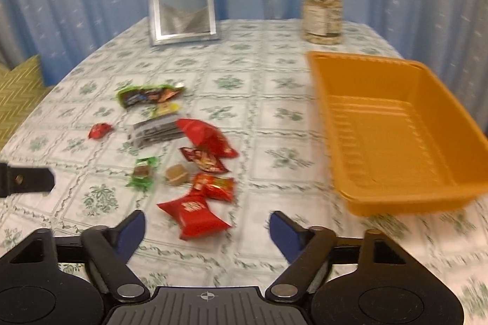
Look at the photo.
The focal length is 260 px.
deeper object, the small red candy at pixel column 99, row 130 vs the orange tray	small red candy
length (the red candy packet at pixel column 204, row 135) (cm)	7.8
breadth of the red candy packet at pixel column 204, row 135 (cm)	2.8
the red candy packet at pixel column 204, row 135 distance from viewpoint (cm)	27.4
